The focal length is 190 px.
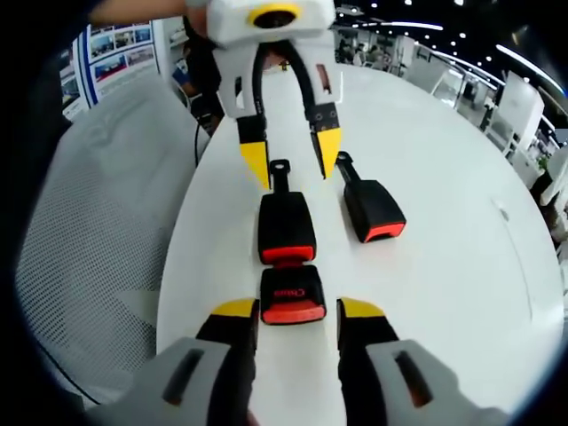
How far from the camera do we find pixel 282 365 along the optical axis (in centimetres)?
11.7

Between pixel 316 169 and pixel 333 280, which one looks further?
pixel 316 169

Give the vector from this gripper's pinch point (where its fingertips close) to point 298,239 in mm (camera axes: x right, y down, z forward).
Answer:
(3, -44, 28)

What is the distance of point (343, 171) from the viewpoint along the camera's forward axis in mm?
243

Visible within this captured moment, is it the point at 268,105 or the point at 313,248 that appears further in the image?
the point at 268,105

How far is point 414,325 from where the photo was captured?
0.416 ft

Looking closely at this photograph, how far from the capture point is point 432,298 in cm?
14.0

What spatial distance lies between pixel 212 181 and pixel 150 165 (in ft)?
0.32

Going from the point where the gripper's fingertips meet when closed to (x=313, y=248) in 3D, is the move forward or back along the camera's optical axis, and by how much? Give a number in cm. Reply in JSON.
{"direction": "forward", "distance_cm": 2.8}

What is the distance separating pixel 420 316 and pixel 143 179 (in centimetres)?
35.0

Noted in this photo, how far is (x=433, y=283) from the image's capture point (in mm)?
149

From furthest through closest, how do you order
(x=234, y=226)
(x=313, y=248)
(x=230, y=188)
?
(x=230, y=188), (x=234, y=226), (x=313, y=248)

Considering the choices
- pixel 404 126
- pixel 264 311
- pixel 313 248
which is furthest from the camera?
pixel 404 126

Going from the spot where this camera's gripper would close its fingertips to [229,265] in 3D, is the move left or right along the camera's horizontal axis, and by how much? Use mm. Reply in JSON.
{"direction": "left", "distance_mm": 63}

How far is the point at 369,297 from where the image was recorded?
0.489 feet

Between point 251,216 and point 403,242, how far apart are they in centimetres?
17.3

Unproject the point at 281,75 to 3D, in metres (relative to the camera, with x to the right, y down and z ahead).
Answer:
(-0.037, -0.646, 0.677)

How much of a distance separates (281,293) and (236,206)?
0.403 ft

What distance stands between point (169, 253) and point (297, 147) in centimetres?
23.8

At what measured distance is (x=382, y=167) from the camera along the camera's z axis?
257mm

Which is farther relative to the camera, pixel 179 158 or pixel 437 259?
pixel 179 158

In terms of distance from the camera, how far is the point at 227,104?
4.90 inches

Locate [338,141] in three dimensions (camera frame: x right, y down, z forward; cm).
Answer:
(4.1, -6.4, 14.5)

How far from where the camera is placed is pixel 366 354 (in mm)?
54

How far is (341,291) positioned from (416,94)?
1102 mm

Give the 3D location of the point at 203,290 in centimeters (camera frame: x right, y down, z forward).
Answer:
(-8.2, 6.9, 15.5)

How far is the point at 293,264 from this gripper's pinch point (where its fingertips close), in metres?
0.04
